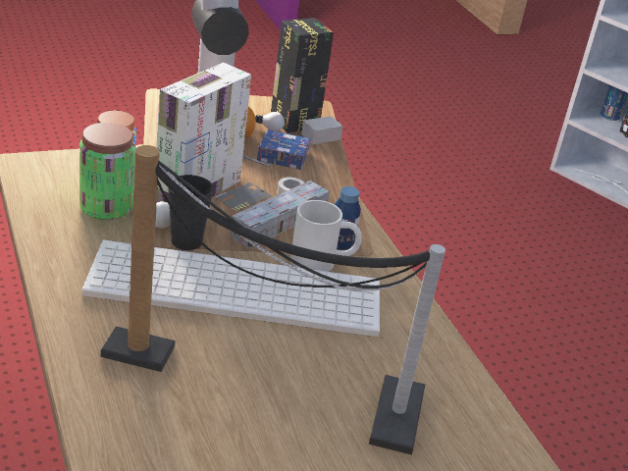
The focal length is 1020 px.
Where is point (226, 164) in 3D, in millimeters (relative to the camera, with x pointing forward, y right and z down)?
(1729, -150, -121)

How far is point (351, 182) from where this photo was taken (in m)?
1.841

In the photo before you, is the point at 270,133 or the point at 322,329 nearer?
the point at 322,329

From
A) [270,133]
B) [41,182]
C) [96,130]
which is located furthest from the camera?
[270,133]

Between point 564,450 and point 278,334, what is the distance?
1.085m

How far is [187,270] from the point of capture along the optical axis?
5.026 ft

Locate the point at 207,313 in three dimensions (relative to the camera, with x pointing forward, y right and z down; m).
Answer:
(1.475, -0.155, 0.113)

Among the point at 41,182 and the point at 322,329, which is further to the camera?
the point at 41,182

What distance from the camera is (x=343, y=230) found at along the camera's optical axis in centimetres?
163.4

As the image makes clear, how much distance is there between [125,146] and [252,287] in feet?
0.995

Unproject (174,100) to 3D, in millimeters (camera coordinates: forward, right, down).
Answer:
(1580, -218, -210)

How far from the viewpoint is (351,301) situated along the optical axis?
4.973 ft

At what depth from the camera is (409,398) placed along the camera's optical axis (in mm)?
1357

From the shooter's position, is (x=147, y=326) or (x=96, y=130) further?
(x=96, y=130)

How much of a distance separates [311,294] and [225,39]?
0.591 meters

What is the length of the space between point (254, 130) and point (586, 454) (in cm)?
105.7

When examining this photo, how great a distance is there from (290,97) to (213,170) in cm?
29.5

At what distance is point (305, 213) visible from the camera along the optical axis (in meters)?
1.597

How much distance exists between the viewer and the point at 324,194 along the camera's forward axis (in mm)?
1715

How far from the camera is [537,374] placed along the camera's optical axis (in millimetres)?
2493

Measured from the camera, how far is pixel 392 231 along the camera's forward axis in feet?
9.670

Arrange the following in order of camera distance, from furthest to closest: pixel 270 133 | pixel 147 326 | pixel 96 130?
pixel 270 133 > pixel 96 130 > pixel 147 326

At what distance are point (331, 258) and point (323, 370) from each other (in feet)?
0.776
